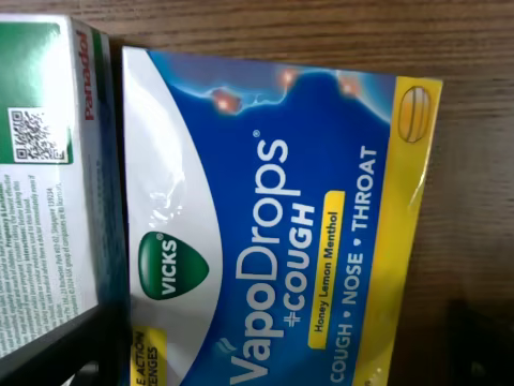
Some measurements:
1. Looking at the image, does the white Panadol box at (35, 250) sit to the right of the end effector? (yes/no)
No.
2. Homework: given the wrist camera view, must the robot's hand move up or down to point directly at the white Panadol box at (35, 250)?
Up.
3. Measured only along the gripper's pointing direction, how far away from the fingertips is the white Panadol box at (35, 250) in mm?
7 millimetres.
